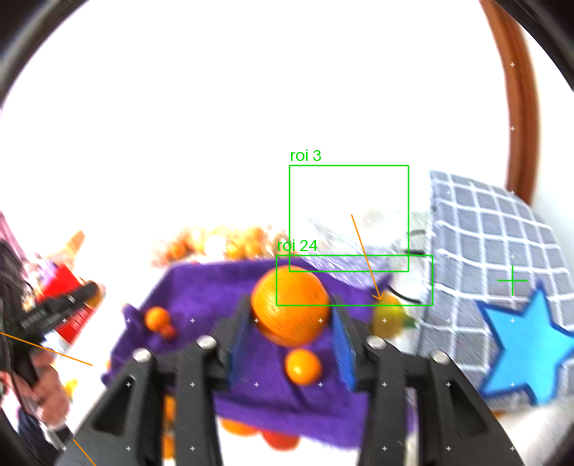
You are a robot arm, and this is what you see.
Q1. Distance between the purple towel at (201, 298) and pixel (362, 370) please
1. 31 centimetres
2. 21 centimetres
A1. 1.

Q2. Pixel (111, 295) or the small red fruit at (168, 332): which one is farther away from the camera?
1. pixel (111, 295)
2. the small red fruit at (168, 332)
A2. 1.

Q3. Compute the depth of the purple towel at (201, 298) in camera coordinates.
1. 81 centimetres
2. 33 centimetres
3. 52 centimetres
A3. 2.

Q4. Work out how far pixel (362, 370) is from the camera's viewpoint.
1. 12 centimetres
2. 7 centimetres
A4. 2.

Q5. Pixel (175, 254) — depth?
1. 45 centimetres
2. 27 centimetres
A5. 1.

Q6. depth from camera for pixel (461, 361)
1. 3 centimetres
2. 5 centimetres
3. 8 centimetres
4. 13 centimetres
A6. 4.

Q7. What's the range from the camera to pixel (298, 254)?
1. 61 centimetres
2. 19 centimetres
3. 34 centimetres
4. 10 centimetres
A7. 3.

